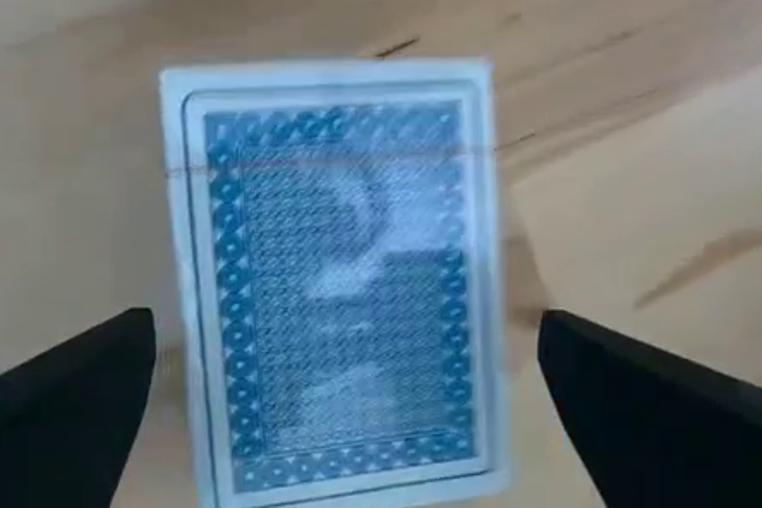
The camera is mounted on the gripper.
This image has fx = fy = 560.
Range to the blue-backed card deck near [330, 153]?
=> Approximately 4.1 inches.
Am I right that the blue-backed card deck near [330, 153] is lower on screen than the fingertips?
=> No.
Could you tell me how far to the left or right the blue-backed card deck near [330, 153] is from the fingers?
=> Left: 0.2 inches.
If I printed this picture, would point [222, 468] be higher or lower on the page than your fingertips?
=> Lower.
